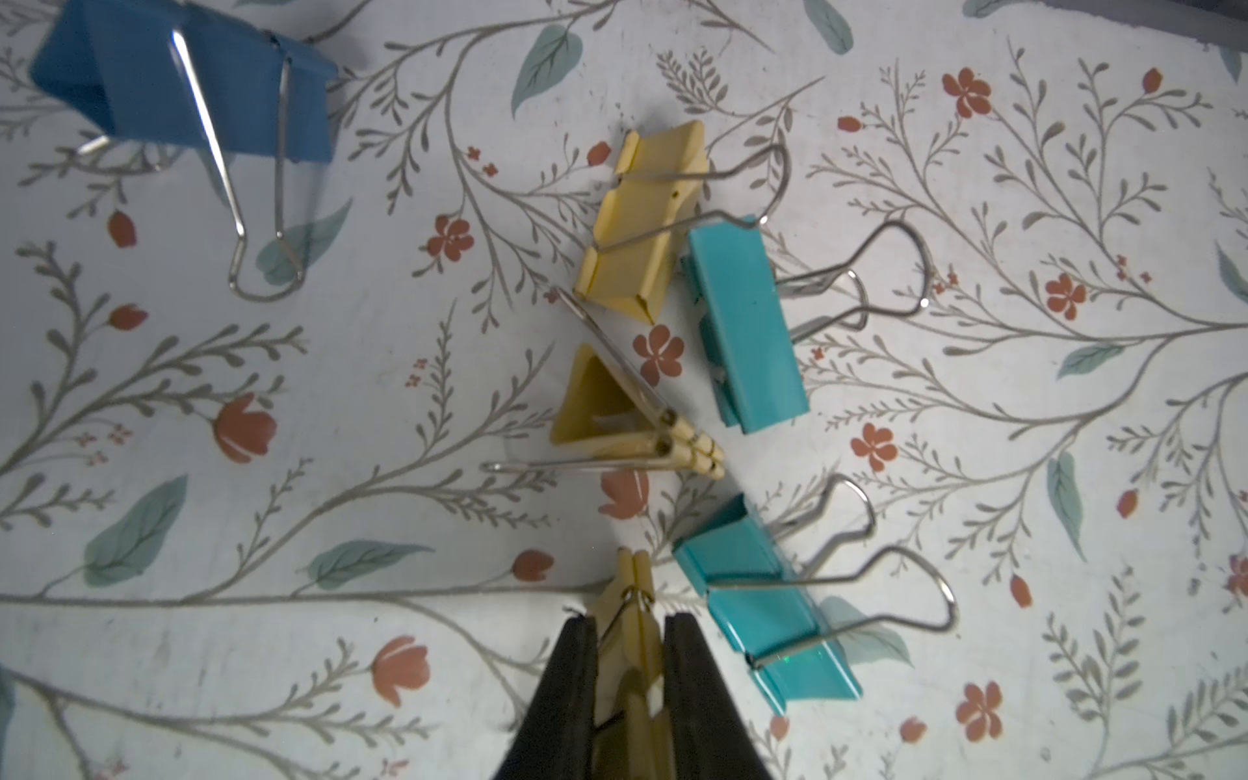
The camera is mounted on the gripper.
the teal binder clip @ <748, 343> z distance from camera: 111 millimetres
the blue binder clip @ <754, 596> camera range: 117 millimetres
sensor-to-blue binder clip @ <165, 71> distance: 87 millimetres
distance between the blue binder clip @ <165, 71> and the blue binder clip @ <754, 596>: 171 millimetres
